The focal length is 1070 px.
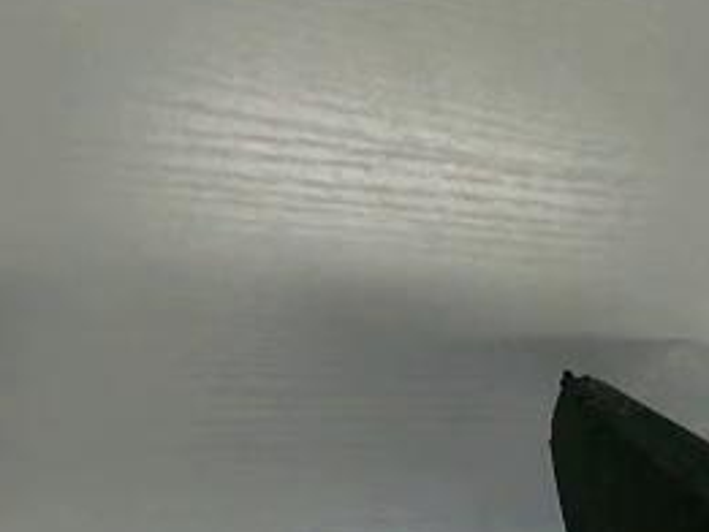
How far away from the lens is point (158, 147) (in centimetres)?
32.1

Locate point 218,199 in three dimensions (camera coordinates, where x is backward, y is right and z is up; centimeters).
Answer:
(-32.9, -4.2, 2.1)

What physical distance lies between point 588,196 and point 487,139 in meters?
0.044

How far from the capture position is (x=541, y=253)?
37.2 centimetres

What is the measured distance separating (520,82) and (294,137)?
0.269ft

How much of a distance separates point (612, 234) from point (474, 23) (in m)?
0.091

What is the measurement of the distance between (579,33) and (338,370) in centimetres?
14.2

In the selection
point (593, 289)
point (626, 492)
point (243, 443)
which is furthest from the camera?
point (593, 289)

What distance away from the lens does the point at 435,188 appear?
0.355 meters

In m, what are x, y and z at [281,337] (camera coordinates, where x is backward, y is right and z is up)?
(-0.341, -0.024, -0.023)

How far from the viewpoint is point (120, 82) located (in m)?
0.315

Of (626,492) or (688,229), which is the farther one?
(688,229)

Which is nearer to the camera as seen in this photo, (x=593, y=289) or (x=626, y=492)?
(x=626, y=492)

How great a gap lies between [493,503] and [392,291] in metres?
0.085

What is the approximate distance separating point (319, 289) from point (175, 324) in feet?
0.158

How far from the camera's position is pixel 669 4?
0.382 metres

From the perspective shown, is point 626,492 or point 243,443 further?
point 243,443

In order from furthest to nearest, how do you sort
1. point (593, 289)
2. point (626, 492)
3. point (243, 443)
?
1. point (593, 289)
2. point (243, 443)
3. point (626, 492)

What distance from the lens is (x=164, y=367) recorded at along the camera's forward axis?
0.328 m

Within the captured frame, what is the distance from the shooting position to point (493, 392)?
0.371 m

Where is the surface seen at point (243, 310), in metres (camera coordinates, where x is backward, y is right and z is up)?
(-0.335, -0.035, -0.014)

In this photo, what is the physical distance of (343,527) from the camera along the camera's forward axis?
0.355 m

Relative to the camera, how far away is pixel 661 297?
39.2cm
